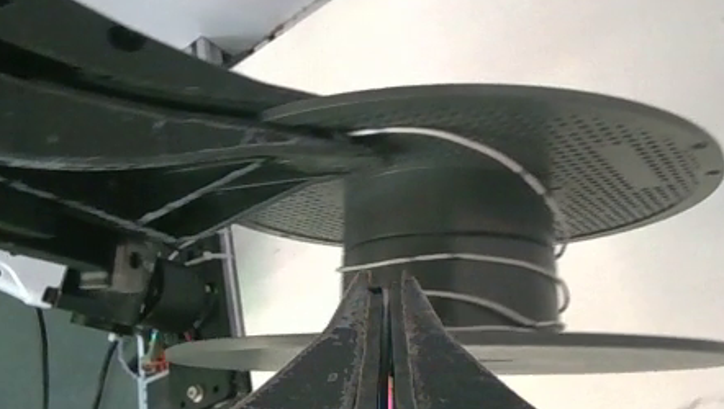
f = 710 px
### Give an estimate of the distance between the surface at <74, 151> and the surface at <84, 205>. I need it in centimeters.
approximately 2.9 centimetres

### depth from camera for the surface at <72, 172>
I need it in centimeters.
approximately 19.8 centimetres

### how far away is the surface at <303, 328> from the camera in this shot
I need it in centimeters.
approximately 58.9 centimetres

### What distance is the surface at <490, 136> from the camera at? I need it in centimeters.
approximately 21.4 centimetres

